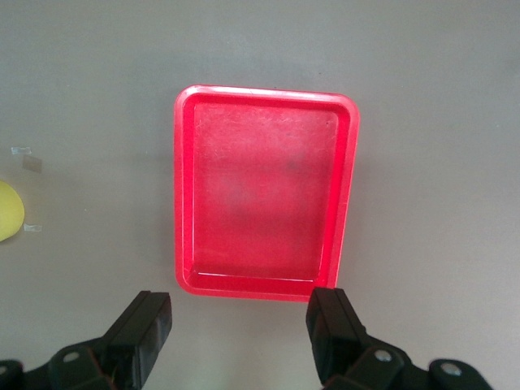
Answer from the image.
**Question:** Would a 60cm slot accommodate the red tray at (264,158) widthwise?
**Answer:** yes

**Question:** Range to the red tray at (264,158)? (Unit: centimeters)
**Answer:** Estimated at 48.9cm.

